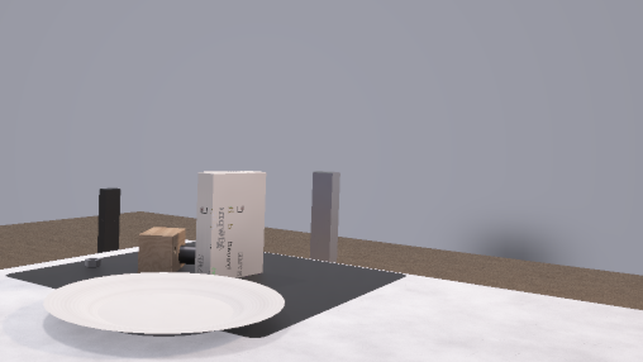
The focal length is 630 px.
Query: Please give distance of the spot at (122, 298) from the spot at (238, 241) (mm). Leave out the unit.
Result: 162
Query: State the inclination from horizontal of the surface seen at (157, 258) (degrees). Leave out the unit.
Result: 90
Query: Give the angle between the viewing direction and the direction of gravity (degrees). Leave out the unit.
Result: 87
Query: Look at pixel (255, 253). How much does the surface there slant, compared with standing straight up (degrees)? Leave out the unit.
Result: 0
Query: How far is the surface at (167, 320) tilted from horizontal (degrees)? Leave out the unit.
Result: 0
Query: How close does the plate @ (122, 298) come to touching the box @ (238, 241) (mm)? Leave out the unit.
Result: 22
